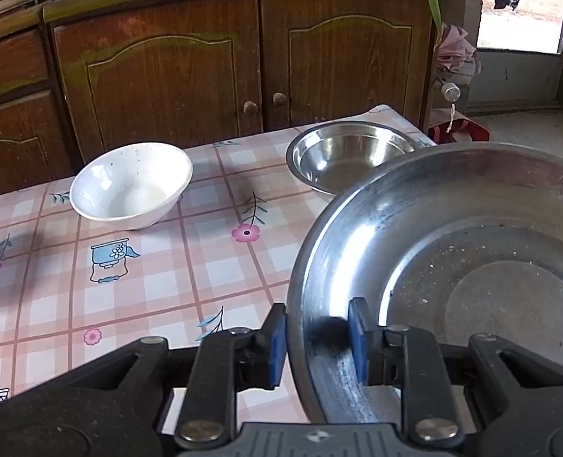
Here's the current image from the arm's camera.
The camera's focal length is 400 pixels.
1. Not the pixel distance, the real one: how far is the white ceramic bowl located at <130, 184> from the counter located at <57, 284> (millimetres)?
It's about 169 millimetres.
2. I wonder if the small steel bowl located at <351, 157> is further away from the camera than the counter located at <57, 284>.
yes
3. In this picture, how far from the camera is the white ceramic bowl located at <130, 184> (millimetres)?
It's 497 millimetres away.
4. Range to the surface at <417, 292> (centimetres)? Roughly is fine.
Somewhere near 18 centimetres.
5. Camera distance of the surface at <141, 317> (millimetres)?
358 millimetres.
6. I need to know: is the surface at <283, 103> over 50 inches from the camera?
no
